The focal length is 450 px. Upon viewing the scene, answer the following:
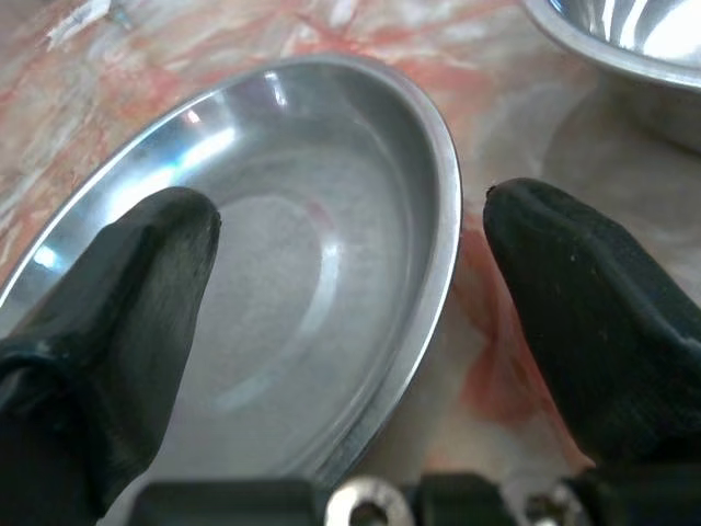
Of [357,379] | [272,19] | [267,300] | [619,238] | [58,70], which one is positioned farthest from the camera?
[58,70]

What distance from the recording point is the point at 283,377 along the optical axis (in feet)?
0.442

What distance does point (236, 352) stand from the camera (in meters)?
0.148

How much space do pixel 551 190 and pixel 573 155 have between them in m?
0.058

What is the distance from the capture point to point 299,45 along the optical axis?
24.3 cm

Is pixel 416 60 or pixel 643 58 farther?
pixel 416 60

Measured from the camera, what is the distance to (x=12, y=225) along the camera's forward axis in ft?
0.911

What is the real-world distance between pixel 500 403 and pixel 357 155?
98 millimetres

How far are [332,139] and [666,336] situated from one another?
0.451ft

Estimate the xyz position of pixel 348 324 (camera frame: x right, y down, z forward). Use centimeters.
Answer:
(0.0, 2.0, 13.4)

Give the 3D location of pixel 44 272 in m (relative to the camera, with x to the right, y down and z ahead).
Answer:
(-0.135, 0.007, 0.195)

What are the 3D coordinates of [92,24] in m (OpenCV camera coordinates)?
(-0.303, -0.274, 0.520)

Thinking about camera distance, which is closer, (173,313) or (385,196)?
(173,313)

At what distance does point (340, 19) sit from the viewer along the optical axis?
0.238m

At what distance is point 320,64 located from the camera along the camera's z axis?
164mm

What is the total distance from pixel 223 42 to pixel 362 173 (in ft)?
0.645

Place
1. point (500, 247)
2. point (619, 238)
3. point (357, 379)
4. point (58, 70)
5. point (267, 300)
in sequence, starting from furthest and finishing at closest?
point (58, 70) → point (267, 300) → point (357, 379) → point (500, 247) → point (619, 238)

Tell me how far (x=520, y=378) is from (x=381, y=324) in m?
0.040

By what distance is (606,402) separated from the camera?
0.209 ft

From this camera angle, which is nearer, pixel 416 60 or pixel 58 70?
pixel 416 60

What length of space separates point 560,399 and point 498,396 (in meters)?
0.029

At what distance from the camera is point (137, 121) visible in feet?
0.938

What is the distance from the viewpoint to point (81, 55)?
44.7cm
